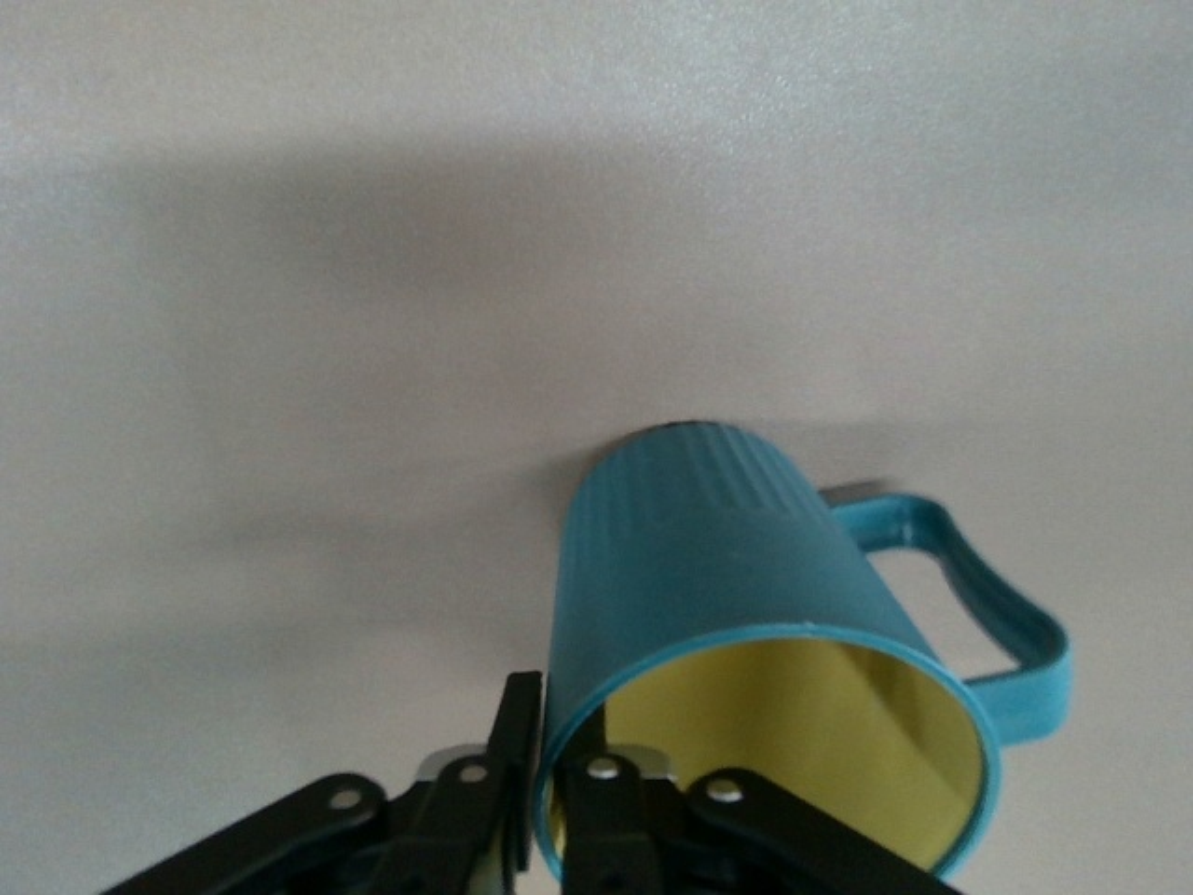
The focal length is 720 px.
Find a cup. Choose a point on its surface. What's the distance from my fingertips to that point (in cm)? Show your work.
Where the fingertips would meet: at (553, 713), depth: about 16.4 cm
Cup: at (731, 629), depth: about 12.1 cm
Forward = object depth - fingertip depth = 12.1 - 16.4 = -4.3 cm
Right of the fingertips: about 3.3 cm
Down from the fingertips: about -3.0 cm
Total distance = sqrt(forward^2 + right^2 + down^2) = sqrt((-4.3)^2 + 3.3^2 + (-3.0)^2) = 6.2 cm
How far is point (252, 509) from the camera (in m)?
0.202
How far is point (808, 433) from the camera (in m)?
0.199
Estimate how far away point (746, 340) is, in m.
0.188
